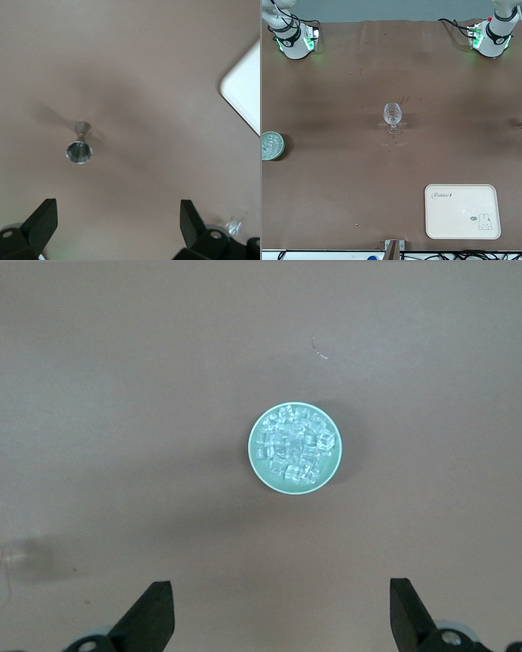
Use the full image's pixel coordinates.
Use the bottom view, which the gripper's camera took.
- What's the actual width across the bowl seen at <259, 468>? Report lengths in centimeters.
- I'd put it at 13.7 cm.
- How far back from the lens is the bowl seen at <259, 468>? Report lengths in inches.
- 21.6 in, roughly.
